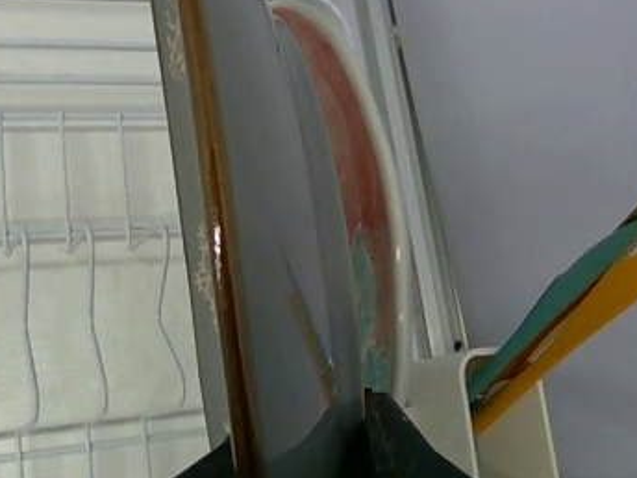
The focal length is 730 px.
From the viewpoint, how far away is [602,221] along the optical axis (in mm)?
359

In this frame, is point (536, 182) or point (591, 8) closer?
point (591, 8)

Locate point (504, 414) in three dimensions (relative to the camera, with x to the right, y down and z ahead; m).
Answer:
(0.080, 0.075, 0.307)

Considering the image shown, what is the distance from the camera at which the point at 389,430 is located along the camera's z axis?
112mm

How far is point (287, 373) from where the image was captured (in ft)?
0.312

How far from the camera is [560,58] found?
37.7 cm

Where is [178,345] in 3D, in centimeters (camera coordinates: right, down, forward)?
(-7.5, 5.8, 39.2)

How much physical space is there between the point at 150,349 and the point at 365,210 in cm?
22.2

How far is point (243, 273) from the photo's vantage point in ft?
0.280

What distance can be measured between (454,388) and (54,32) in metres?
0.294

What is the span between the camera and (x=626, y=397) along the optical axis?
13.80 inches

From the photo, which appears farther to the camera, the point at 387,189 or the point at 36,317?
the point at 36,317

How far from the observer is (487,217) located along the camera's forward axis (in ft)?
1.479

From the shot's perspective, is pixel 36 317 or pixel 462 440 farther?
pixel 36 317

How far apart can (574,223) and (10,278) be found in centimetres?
29.3

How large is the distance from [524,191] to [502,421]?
15.5cm

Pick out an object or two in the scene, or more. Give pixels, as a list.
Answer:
- dark glossy plate (239, 193)

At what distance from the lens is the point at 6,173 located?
15.26 inches
